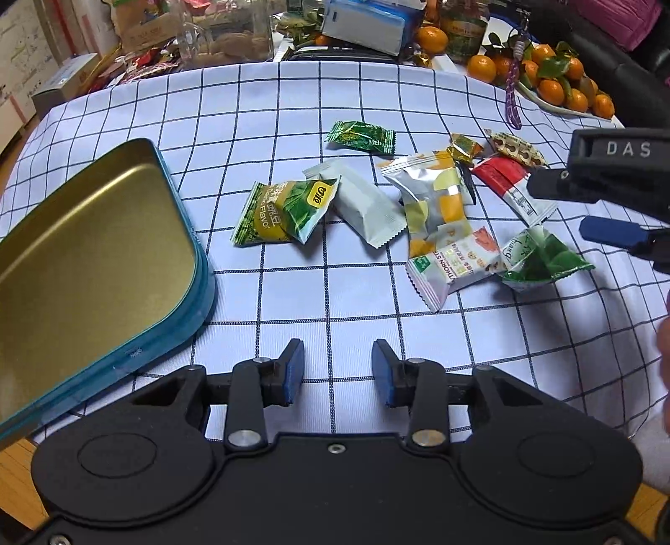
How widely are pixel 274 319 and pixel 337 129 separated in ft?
0.55

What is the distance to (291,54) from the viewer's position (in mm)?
310

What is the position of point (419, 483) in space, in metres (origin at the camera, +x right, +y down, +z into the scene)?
(0.015, 0.039, 0.047)

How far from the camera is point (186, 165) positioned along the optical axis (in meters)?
0.24

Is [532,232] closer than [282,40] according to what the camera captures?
Yes

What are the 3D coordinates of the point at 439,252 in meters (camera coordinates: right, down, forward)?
(0.060, -0.013, 0.179)

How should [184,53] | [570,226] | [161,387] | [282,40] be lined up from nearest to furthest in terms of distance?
1. [161,387]
2. [570,226]
3. [184,53]
4. [282,40]

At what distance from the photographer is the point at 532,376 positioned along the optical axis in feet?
0.50

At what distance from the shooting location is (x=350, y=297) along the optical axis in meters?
0.18

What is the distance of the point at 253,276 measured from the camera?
0.19 metres

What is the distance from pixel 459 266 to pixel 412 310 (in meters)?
0.04

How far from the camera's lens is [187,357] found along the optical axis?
162 millimetres

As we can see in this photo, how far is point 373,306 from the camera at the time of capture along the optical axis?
17.9 centimetres

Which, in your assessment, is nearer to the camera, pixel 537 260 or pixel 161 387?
pixel 161 387

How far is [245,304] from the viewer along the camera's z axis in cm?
17.9

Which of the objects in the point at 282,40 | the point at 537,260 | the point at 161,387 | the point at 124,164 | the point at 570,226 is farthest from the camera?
the point at 282,40

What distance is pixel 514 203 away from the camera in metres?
0.21

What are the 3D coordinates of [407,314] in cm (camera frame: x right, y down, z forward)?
(3.9, 2.4, 17.6)

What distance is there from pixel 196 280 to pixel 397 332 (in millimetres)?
112

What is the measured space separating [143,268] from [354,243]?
150mm

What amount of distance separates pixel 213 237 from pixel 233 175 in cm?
6.2

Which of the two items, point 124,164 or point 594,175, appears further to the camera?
point 124,164

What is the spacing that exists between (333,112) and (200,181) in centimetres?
13.8
